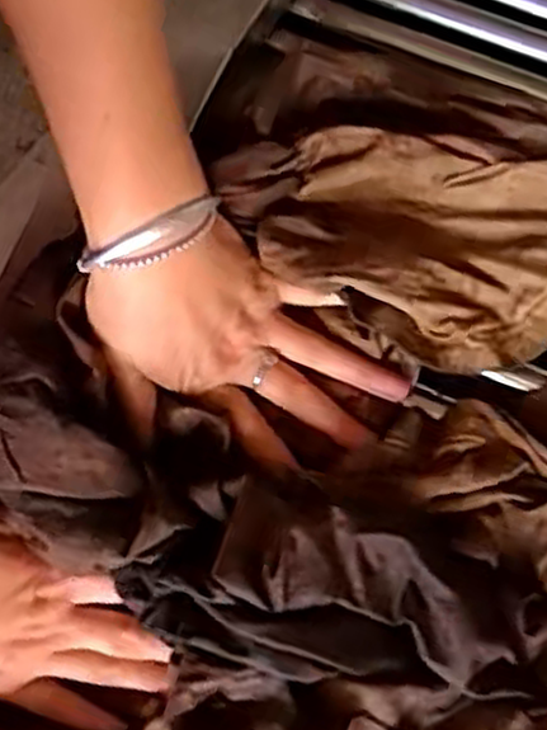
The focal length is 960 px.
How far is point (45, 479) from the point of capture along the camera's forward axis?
445mm

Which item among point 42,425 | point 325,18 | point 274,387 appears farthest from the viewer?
point 325,18

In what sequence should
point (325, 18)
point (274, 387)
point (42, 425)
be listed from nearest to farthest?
1. point (42, 425)
2. point (274, 387)
3. point (325, 18)

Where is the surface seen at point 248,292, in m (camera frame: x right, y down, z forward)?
(-0.012, -0.037, 0.481)

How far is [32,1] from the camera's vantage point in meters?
0.376

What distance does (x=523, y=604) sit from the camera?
1.485 ft

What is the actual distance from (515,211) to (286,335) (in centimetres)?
13.7

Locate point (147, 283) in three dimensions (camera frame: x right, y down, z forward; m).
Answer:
(-0.059, -0.040, 0.461)

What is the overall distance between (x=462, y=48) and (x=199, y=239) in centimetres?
21.1

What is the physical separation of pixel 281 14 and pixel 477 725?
0.396 metres

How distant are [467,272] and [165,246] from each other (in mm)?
158

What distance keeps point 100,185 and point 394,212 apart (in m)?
0.160

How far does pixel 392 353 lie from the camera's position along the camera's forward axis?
0.491 metres

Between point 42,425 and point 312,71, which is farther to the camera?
point 312,71

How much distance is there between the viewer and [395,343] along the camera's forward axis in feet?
1.593

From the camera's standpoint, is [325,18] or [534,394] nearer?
[534,394]

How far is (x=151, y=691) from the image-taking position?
499 millimetres

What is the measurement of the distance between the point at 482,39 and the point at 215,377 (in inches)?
10.04

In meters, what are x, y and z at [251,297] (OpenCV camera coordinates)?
(-0.010, -0.035, 0.483)

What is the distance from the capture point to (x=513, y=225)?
493 millimetres

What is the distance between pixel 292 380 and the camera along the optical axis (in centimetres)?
48.6

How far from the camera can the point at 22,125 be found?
5.775 feet

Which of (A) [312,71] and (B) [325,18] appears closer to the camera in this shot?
(A) [312,71]
